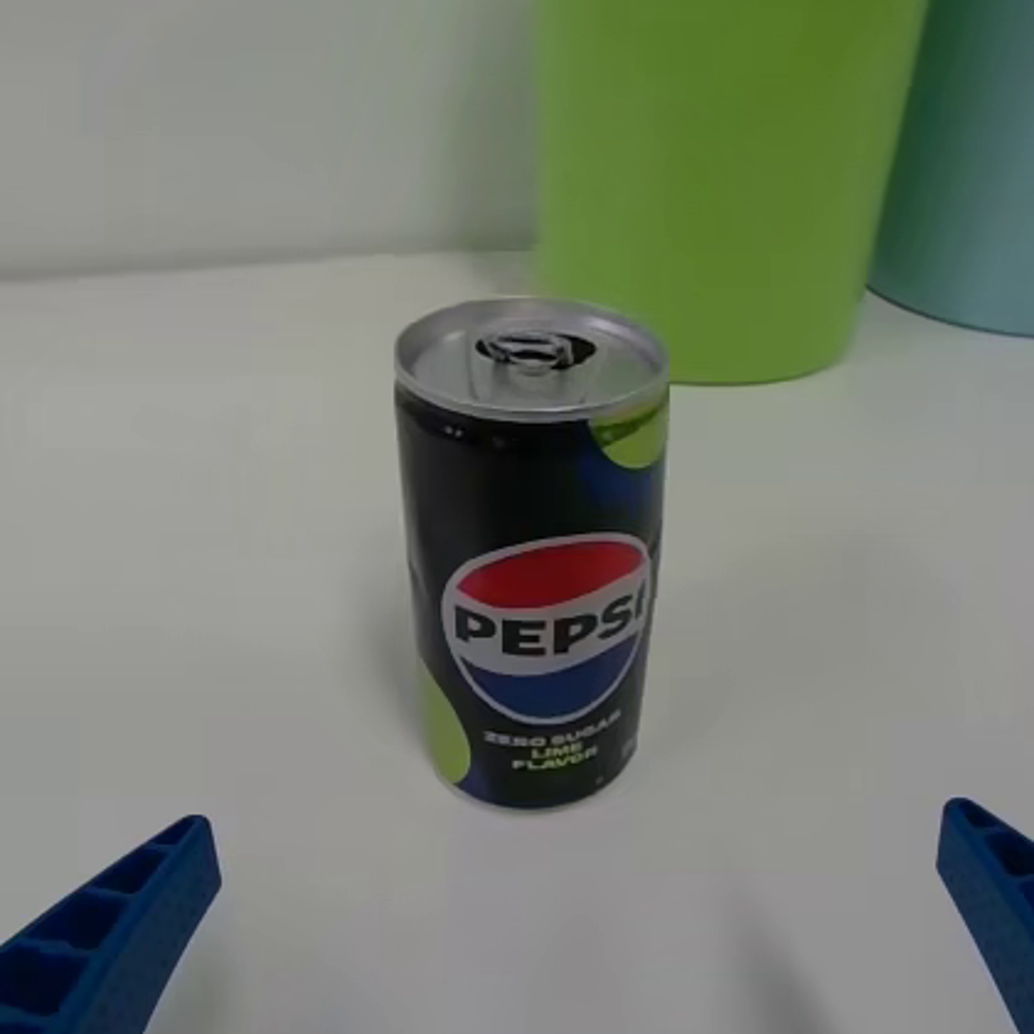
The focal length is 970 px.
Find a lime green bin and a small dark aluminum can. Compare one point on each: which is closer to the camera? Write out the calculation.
Lime green bin: at (739, 40), depth ~ 32.3 cm
Small dark aluminum can: at (530, 552), depth ~ 17.9 cm
Depths: 17.9 < 32.3
Closer to the camera: small dark aluminum can
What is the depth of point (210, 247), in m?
0.493
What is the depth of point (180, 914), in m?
0.133
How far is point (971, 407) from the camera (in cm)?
39.2
